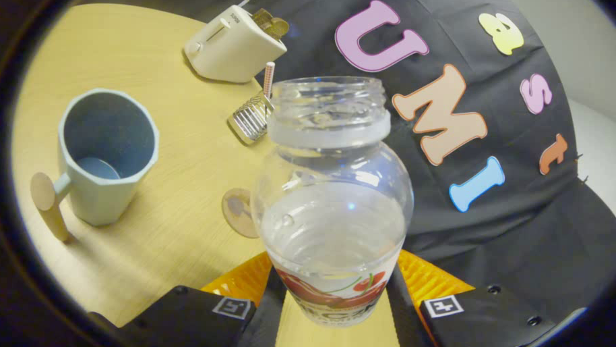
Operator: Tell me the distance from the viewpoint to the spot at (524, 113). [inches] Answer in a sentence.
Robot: It's roughly 22.1 inches from the lens.
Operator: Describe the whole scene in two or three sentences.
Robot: A clear, open bottle with cherries on its label is between the gripper's orange fingers. A light wooden table holds several kitchen-style items, including a pale toaster. Colourful letters lie on black fabric at the right.
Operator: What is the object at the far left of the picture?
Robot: A light blue mug
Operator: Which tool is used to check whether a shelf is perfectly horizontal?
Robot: A spirit level
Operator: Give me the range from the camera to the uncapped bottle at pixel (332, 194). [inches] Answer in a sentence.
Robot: The uncapped bottle at pixel (332, 194) sits about 3.0 inches away.
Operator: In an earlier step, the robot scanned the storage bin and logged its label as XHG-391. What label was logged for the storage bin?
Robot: XHG-391
